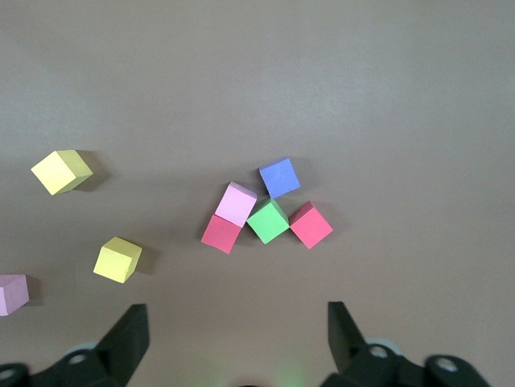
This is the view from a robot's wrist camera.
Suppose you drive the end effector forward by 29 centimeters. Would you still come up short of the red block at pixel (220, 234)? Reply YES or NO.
YES

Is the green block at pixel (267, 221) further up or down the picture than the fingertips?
up

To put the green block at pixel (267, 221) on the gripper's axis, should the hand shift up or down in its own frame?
down

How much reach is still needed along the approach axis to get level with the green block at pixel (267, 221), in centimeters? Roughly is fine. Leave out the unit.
42

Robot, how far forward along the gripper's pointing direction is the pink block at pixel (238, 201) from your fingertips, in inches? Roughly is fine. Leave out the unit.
17

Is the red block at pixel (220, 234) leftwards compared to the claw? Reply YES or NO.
YES

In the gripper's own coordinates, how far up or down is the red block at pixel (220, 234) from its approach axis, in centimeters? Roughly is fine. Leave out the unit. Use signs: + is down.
7

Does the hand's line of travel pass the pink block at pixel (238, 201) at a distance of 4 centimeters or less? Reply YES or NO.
YES

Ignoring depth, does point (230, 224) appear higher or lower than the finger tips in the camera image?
higher

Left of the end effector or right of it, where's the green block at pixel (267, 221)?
right

